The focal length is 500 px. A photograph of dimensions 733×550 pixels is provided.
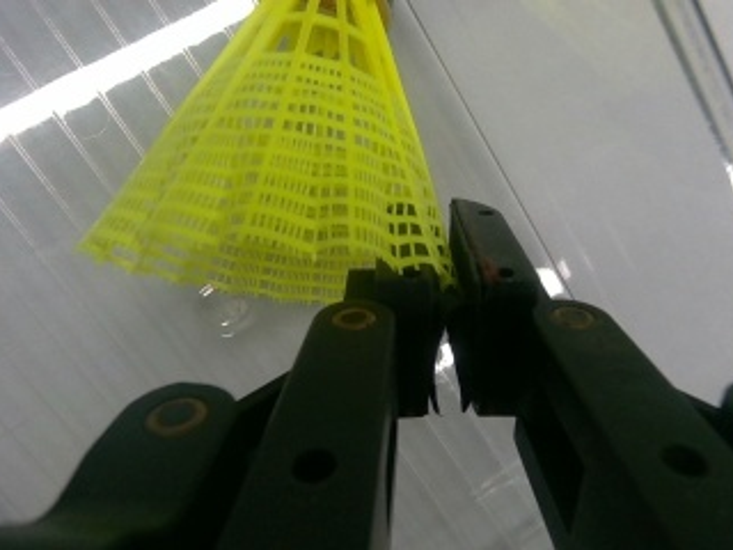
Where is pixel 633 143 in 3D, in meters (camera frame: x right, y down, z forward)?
(0.073, -0.036, 0.129)

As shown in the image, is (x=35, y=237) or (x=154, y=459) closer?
(x=154, y=459)

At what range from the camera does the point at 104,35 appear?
0.115 meters

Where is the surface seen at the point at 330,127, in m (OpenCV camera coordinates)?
(-0.006, -0.026, 0.090)

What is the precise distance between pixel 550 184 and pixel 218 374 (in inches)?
3.88

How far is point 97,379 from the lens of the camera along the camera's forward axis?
125 mm

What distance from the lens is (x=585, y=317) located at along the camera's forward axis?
76 mm

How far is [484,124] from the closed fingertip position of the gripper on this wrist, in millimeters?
42

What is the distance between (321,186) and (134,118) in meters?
0.057

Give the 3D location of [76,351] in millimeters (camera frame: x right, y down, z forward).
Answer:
(-68, 18, 124)

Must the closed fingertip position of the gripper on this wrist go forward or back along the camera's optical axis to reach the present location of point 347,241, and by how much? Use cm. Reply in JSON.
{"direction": "back", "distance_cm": 1.7}

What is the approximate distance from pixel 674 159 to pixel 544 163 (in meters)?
0.039

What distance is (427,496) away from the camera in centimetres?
13.8

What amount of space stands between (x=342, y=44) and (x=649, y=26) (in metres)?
0.089

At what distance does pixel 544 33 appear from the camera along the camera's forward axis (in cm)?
12.3

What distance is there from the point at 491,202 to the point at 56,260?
105 mm

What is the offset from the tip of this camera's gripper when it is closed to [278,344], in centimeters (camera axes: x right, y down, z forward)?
(-3.6, 2.2, 2.1)

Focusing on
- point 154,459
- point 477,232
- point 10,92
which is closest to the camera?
point 154,459

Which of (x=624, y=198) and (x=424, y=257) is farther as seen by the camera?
(x=624, y=198)

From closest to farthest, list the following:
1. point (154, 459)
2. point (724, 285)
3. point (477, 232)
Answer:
point (154, 459), point (477, 232), point (724, 285)

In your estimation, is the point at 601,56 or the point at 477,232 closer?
the point at 477,232

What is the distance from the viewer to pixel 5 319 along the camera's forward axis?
122 millimetres

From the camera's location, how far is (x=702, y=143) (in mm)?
130

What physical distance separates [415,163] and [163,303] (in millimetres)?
70

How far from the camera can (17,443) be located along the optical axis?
0.414 feet

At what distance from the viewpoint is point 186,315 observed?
0.411 ft

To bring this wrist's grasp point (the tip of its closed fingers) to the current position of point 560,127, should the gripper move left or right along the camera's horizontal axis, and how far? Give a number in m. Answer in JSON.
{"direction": "right", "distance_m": 0.037}
